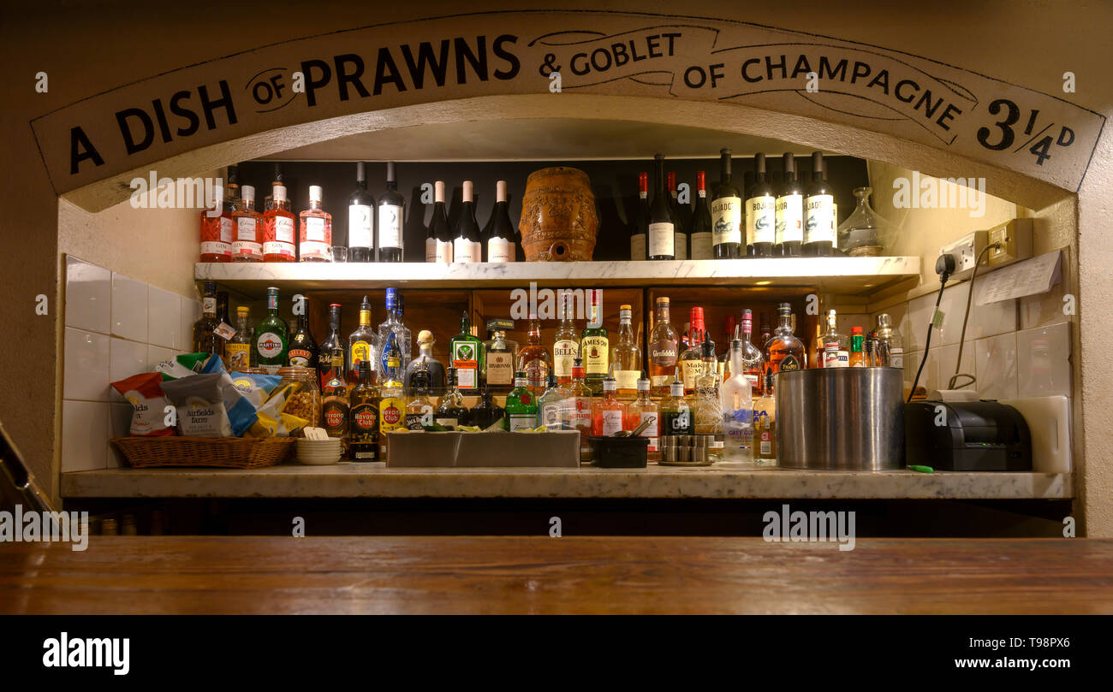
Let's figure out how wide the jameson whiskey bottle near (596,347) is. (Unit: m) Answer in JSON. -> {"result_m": 0.08}
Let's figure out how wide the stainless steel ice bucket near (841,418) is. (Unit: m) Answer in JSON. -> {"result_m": 0.29}
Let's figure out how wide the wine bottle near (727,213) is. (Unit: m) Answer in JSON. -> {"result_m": 0.09}
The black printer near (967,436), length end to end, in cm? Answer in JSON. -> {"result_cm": 28}
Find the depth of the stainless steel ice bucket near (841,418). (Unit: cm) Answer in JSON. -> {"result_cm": 179}
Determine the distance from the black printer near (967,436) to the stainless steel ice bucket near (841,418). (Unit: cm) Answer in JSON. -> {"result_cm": 26}
